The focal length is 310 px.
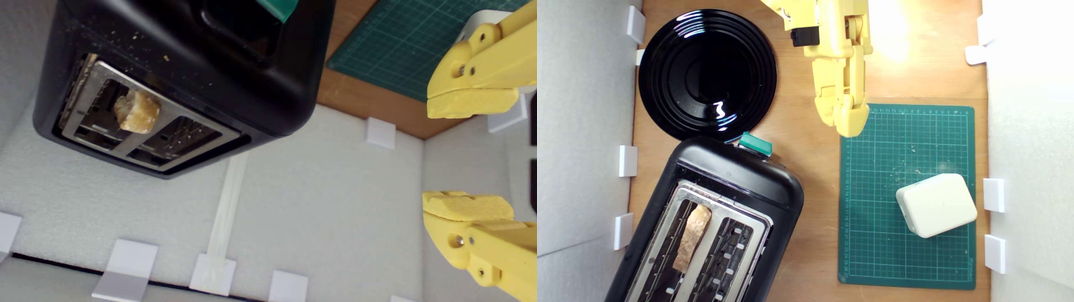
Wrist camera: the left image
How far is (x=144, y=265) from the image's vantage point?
21.48 inches

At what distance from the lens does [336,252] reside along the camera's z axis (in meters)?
0.67

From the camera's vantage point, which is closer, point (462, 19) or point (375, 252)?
point (462, 19)

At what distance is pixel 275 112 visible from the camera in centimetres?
29.8

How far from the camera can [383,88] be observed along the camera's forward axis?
26.01 inches

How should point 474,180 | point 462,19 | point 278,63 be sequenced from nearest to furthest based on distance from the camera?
1. point 278,63
2. point 462,19
3. point 474,180

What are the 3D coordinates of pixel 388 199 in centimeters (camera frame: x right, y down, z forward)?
(30.5, 10.4, 73.0)

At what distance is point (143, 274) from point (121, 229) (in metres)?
0.09

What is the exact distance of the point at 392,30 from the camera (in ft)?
1.73

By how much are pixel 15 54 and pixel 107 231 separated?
345 millimetres

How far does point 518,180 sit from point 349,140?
32.2cm

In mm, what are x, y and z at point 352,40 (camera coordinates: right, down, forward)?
(171, -207, 567)

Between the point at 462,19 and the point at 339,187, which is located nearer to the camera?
the point at 462,19

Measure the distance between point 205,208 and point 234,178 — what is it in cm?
8.5

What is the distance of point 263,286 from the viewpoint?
60.9 cm

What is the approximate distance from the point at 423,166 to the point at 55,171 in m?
0.80

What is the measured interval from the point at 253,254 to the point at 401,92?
17.92 inches

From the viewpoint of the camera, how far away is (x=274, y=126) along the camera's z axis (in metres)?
0.31

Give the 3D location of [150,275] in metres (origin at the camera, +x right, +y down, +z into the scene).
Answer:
(-0.187, 0.210, 0.548)

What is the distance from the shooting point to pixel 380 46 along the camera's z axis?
0.56 metres

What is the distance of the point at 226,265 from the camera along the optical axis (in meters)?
0.59

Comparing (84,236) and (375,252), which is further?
(375,252)

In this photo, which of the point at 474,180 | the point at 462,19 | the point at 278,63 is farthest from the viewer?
the point at 474,180
